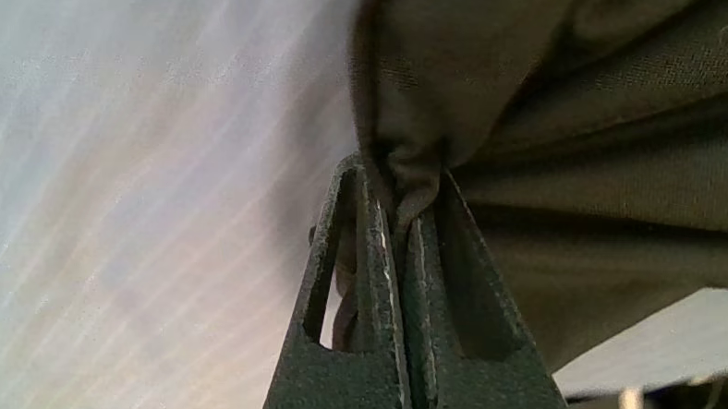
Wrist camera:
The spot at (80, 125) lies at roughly 11.9 cm from the camera.
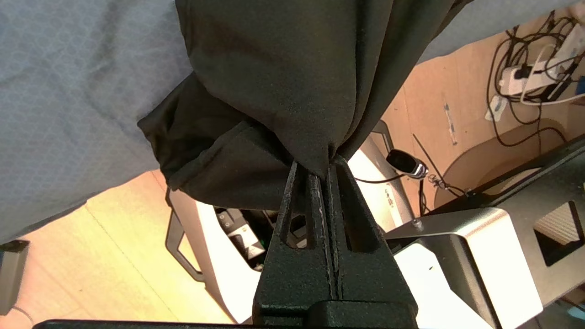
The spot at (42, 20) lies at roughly 19.3 cm from the camera.
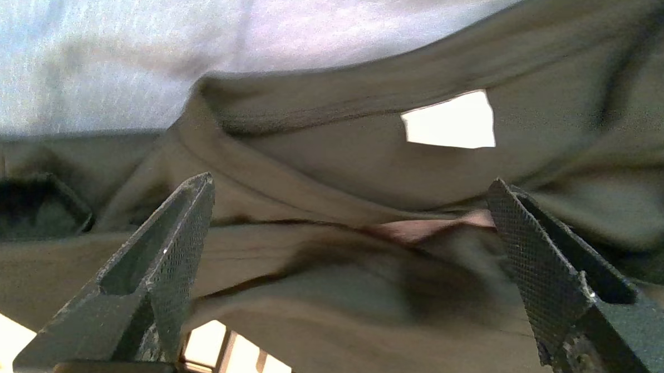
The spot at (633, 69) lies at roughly 13.5 cm from the camera.
